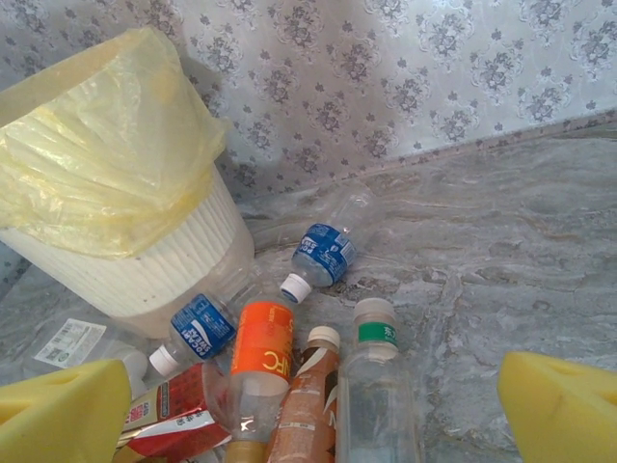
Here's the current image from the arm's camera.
If this photo were turned upside down, which would then appear lower in it: the white cap @ column 294, row 288 or the bottle @ column 373, row 433? -> the white cap
Suppose a depth-based mist overlay is applied to the picture. Which of the bottle @ column 373, row 433 or the white cap @ column 294, row 288 would be hidden more by the mist? -> the white cap
